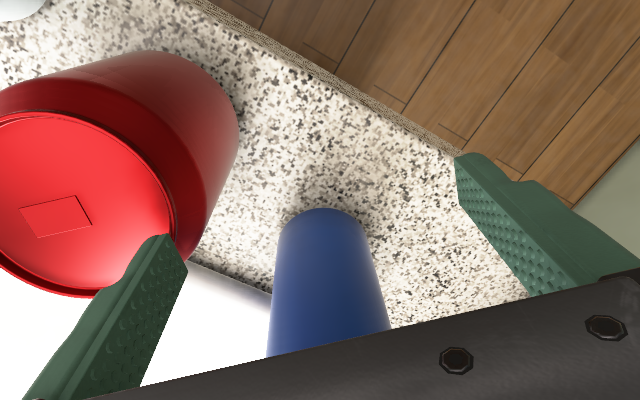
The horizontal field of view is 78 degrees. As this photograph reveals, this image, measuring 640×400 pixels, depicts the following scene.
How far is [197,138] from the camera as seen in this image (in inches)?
6.90

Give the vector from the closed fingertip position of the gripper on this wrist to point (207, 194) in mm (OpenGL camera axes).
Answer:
(-47, 9, -21)

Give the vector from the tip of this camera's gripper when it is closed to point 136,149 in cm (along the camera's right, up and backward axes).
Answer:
(-6.5, 2.5, 0.8)

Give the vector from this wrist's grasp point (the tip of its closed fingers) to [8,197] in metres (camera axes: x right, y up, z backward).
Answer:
(-0.118, 0.008, 0.000)

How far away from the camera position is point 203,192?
169 mm

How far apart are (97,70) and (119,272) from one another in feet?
0.282

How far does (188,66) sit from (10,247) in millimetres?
128

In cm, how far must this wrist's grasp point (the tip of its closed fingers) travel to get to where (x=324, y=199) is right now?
14.7

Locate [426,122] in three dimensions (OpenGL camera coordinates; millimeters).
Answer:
(331, 241, -1222)

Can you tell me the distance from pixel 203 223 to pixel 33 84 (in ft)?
0.266

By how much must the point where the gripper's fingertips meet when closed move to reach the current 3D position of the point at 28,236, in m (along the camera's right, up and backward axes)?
(-0.116, -0.008, -0.007)

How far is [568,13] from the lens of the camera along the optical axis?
1.099 m

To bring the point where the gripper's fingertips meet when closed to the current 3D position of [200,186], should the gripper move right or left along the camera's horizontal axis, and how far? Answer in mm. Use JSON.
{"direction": "left", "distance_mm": 48}

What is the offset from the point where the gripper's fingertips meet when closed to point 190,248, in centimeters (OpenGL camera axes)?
(-5.6, -1.5, -2.5)

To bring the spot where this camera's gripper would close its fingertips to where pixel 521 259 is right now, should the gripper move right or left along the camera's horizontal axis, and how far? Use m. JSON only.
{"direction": "right", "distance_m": 0.055}

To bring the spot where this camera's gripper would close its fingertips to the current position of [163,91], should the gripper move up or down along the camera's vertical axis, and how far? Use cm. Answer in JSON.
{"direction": "up", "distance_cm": 5.5}

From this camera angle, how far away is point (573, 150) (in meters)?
1.283

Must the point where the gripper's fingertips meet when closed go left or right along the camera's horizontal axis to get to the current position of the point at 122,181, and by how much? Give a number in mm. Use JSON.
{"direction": "left", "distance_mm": 73}

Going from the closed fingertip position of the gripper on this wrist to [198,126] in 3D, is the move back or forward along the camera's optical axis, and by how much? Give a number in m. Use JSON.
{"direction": "forward", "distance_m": 0.030}

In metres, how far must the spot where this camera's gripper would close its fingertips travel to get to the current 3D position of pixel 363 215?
0.159
